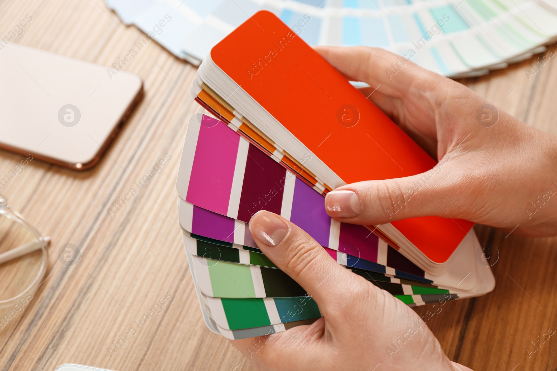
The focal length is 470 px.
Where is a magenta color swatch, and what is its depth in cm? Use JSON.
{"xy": [213, 167], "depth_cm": 18.4}
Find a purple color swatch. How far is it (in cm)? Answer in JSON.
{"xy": [310, 212], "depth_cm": 19.8}
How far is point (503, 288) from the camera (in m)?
0.225
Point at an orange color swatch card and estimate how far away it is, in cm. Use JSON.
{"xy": [319, 124], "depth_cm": 20.1}
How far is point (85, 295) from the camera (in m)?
0.212
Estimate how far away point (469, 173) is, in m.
0.203
